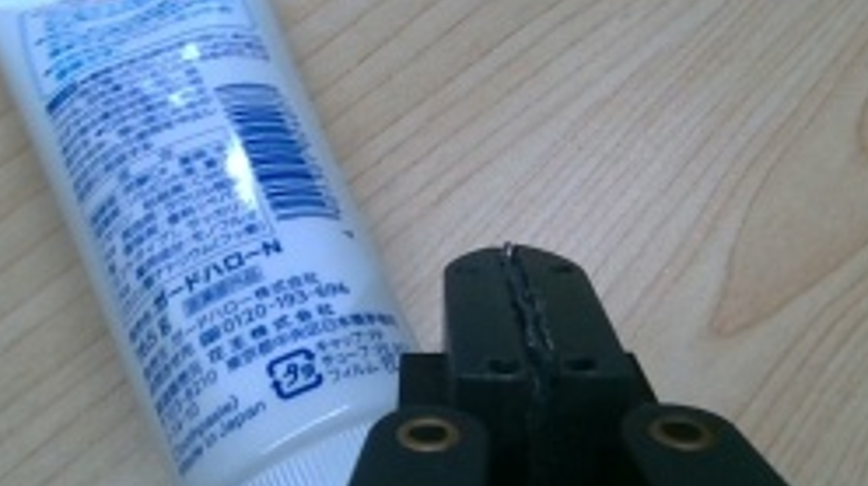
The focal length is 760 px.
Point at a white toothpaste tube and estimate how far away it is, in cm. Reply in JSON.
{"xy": [131, 26], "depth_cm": 13.6}
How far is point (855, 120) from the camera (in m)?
0.164
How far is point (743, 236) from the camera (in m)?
0.151
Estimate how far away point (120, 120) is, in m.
0.123
